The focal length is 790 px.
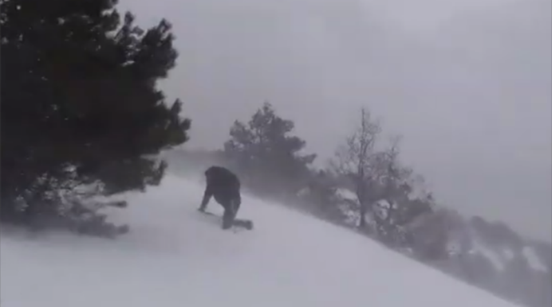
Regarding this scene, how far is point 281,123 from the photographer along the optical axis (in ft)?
121

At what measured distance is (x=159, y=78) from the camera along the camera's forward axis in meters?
11.4

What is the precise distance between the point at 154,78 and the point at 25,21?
1995mm

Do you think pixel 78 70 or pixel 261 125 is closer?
pixel 78 70

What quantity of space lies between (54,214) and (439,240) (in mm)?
28478

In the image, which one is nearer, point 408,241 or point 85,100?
point 85,100

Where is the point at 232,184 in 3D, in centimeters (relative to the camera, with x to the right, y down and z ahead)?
(-82, 59, 1511)

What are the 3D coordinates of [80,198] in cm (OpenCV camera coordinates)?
(-282, 65, 1142)

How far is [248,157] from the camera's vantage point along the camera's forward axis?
35844mm

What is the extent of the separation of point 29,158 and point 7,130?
552mm

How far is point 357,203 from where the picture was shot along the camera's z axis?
3559 cm

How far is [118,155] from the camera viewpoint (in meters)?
10.9

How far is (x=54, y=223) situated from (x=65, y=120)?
5.40 ft

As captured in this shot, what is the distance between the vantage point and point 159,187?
16250mm

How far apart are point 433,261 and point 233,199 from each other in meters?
18.7

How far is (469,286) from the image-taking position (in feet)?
54.9

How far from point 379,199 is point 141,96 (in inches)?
1022

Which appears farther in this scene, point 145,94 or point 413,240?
point 413,240

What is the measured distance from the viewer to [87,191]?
1143 centimetres

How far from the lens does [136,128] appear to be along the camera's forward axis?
10.8 m

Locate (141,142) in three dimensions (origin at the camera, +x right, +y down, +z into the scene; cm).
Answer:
(-185, -15, 1095)
